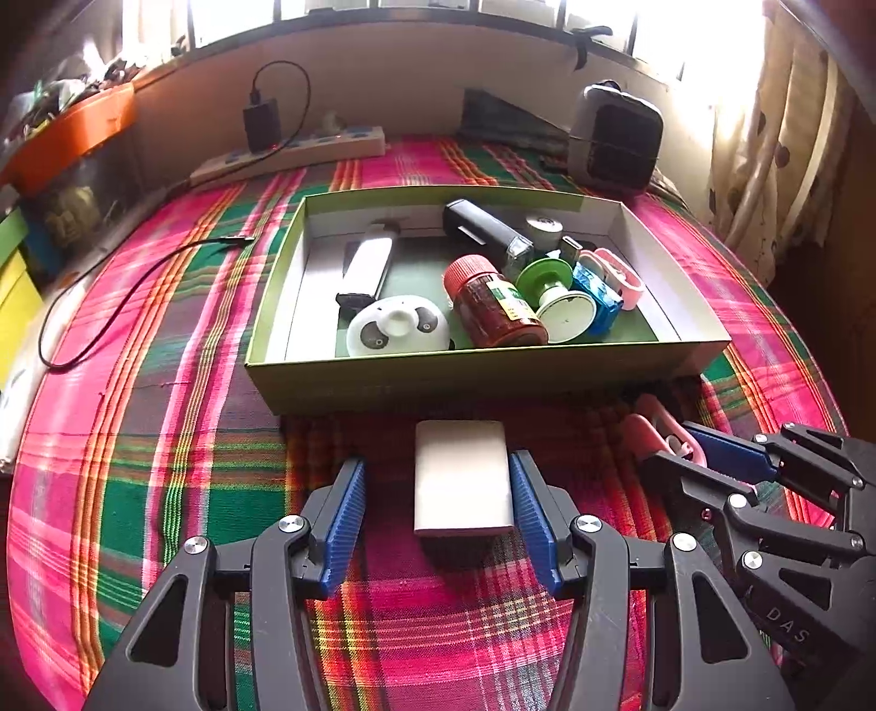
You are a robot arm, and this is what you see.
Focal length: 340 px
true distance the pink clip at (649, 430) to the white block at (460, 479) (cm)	8.4
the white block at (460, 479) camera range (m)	0.106
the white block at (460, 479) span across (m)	0.031
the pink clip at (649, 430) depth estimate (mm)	121
